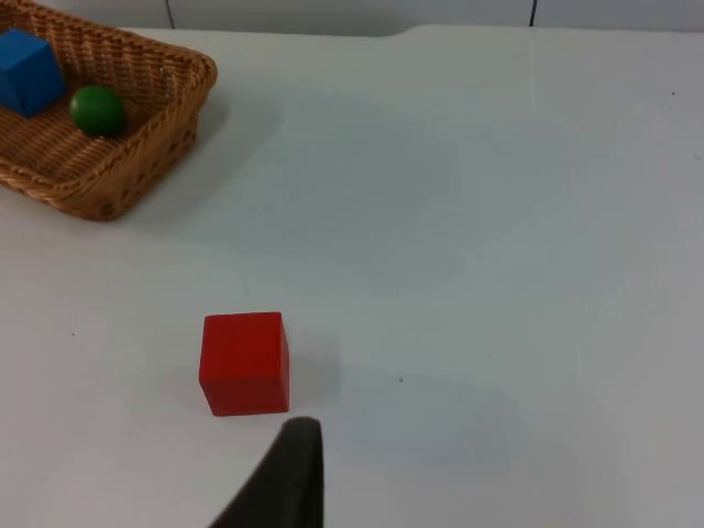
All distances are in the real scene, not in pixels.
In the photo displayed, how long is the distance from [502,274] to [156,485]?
0.28m

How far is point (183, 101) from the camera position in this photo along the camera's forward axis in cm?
54.3

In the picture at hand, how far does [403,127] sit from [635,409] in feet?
1.07

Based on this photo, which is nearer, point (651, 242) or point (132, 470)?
point (132, 470)

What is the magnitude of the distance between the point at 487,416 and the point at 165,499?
207mm

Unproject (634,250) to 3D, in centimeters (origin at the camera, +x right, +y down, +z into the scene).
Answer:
(21.9, -2.5, 52.2)

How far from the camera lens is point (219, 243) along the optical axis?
53.7cm

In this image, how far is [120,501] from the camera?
0.41 meters

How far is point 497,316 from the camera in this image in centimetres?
48.5

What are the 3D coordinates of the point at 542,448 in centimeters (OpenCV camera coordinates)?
(11.9, 10.3, 42.0)

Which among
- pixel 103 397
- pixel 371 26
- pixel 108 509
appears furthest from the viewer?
pixel 371 26

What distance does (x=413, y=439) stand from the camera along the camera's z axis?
1.396 ft

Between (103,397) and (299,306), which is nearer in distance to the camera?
(103,397)

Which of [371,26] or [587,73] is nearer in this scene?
[587,73]

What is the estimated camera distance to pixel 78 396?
45.2 centimetres

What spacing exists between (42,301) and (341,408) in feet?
0.80

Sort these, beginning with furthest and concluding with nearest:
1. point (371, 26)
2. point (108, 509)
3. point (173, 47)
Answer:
point (371, 26) → point (173, 47) → point (108, 509)

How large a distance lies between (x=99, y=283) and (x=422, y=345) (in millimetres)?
250

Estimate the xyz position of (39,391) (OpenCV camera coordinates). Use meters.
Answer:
(-0.210, 0.073, 0.456)

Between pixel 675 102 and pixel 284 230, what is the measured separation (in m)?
0.39

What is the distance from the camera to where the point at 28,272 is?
52.3 centimetres

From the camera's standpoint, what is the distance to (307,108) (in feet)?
2.13

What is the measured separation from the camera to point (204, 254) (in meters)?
0.53
